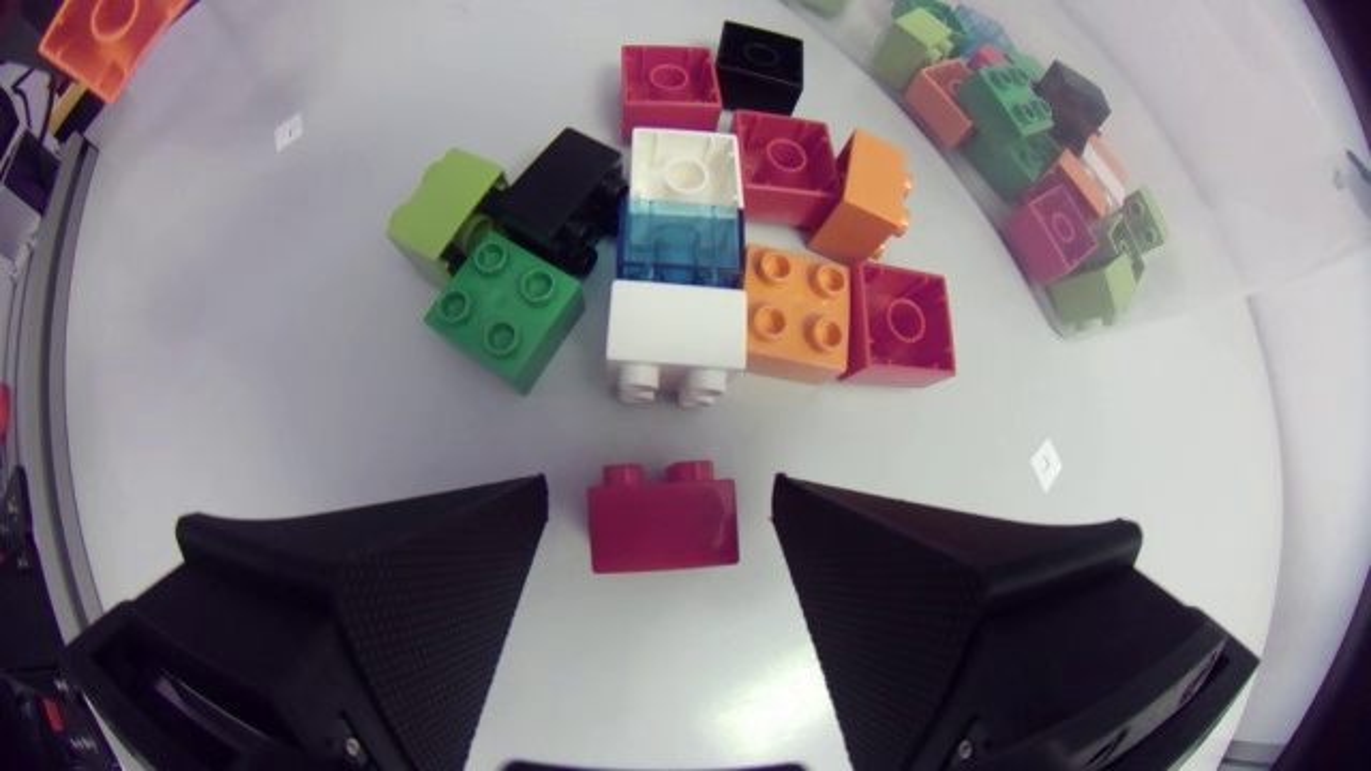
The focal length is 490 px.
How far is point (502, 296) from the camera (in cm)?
12.1
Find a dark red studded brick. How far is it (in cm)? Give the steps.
Pixel: (667, 525)
Opposite edges: (587, 521), (734, 512)
Span in the image = sqrt((734 - 587)^2 + (521 - 512)^2) = 147 px
Real span ≈ 3.1 cm
Distance from the camera = focal length * real span / span in the image = 490 * 3.1 / 147 = 10.3 cm
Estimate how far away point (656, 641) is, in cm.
12.0
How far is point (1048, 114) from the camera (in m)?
0.11
